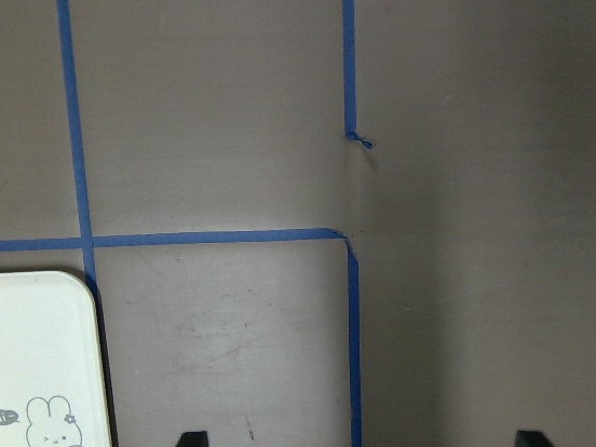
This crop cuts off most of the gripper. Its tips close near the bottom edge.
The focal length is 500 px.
| the cream tray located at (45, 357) distance along gripper axis | 0.30 metres |
| the cream tray offset left or right of the jaws | 0.28 metres to the left |
